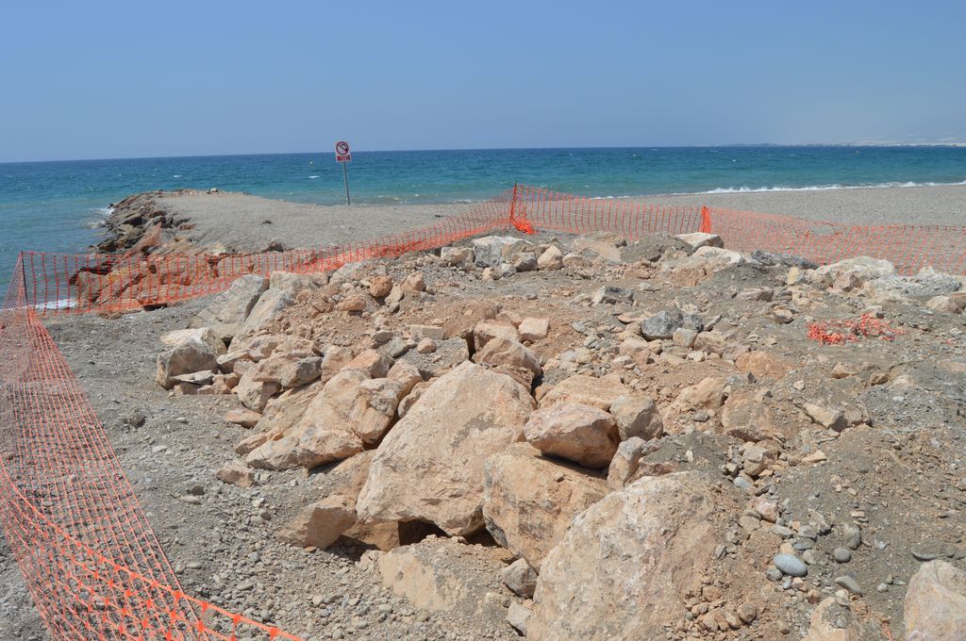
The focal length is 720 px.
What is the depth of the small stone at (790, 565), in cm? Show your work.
Edges: (772, 560), (807, 570)
Physical size ~ 16.5 cm
Size in the image = sqrt((807 - 772)**2 + (570 - 560)**2) = 36 px
Distance from the camera = focal length * physical size / size in the image = 720 * 16.5 / 36 = 330.0 cm
